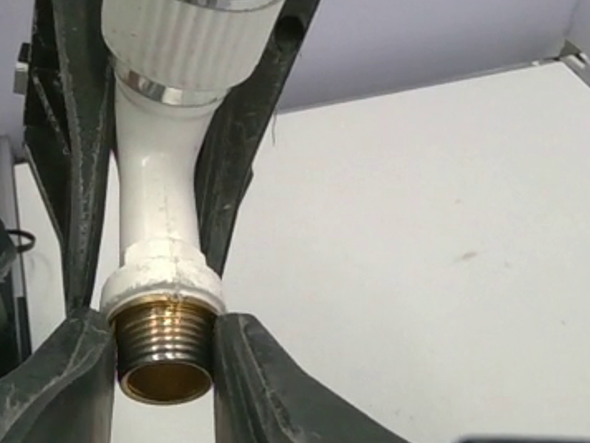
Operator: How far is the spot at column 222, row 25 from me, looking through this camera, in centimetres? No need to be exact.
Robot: Its depth is about 14 cm.
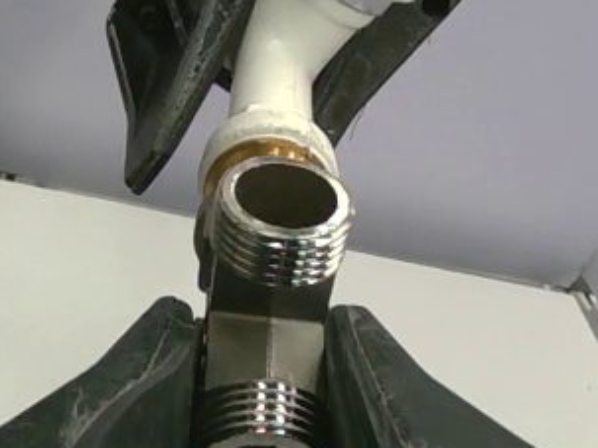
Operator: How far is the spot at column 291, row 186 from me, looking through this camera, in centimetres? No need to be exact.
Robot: Its depth is about 14 cm.
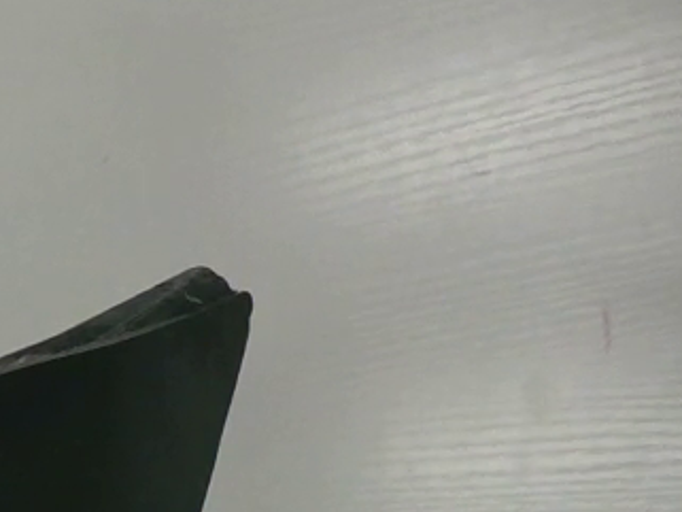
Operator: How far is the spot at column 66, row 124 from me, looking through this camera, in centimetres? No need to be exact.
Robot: Its depth is about 39 cm.
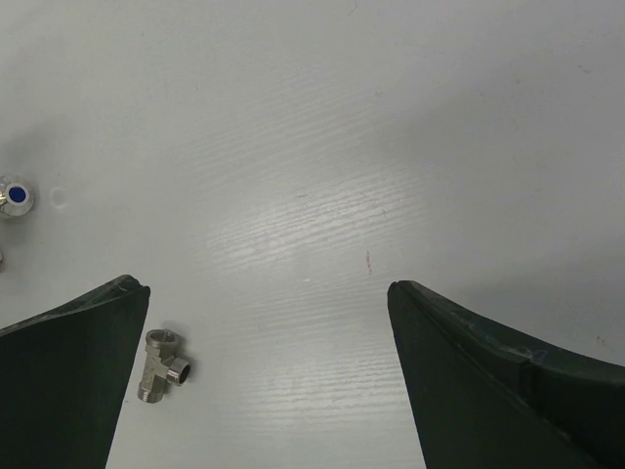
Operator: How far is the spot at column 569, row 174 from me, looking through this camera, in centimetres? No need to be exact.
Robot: Its depth is about 26 cm.
